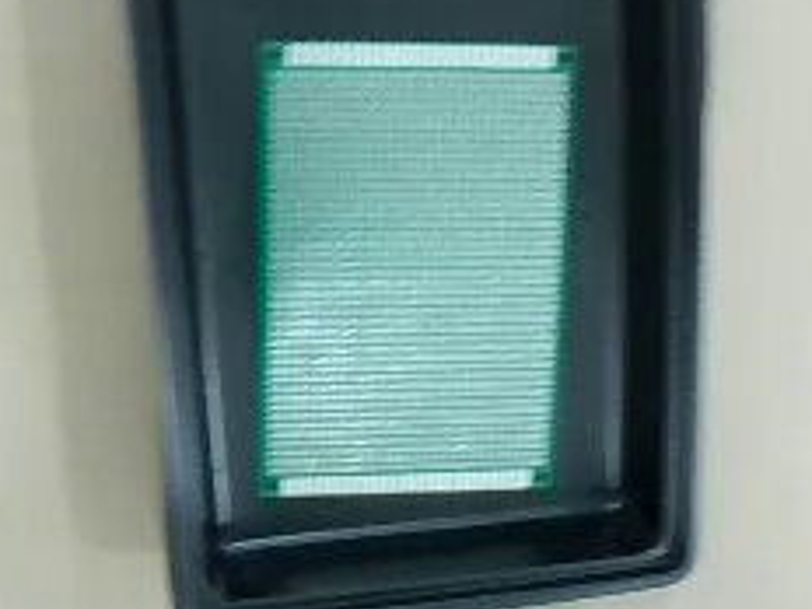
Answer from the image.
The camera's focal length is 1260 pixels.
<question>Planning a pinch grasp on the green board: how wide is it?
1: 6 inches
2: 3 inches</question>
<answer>2: 3 inches</answer>
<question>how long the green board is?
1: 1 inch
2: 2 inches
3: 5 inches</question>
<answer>3: 5 inches</answer>
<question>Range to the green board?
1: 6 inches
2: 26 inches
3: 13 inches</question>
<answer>3: 13 inches</answer>
